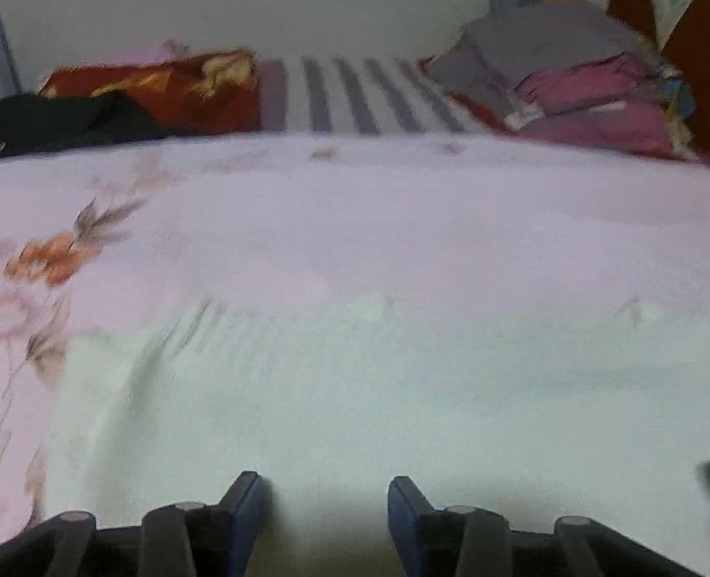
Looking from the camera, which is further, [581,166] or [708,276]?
[581,166]

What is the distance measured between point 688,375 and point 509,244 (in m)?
0.129

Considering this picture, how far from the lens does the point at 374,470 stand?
0.593 ft

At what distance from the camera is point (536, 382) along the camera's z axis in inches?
8.64

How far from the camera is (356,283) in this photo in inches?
10.35

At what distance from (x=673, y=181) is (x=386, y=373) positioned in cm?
37.3

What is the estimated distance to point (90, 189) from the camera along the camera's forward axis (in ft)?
1.067

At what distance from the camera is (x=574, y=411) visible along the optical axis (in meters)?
0.208

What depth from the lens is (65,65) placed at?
1.496 metres

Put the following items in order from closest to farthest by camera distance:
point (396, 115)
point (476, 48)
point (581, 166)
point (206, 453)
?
point (206, 453)
point (581, 166)
point (396, 115)
point (476, 48)

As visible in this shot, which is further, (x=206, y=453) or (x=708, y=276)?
(x=708, y=276)

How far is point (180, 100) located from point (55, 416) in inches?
38.06

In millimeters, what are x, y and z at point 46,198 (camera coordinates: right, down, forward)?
(-213, -70, 318)

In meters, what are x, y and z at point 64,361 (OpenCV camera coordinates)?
(-0.130, 0.029, 0.209)

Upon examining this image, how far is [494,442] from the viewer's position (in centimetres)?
19.3

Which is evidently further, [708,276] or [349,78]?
[349,78]

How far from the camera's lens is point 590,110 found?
114.1 centimetres

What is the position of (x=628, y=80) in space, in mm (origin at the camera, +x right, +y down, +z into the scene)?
(692, -550, 1133)

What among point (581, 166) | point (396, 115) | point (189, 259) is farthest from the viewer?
point (396, 115)

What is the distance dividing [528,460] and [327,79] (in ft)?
4.689

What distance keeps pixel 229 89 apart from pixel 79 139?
0.323 m

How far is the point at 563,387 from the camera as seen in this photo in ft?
0.717

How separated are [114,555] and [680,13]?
1796 millimetres
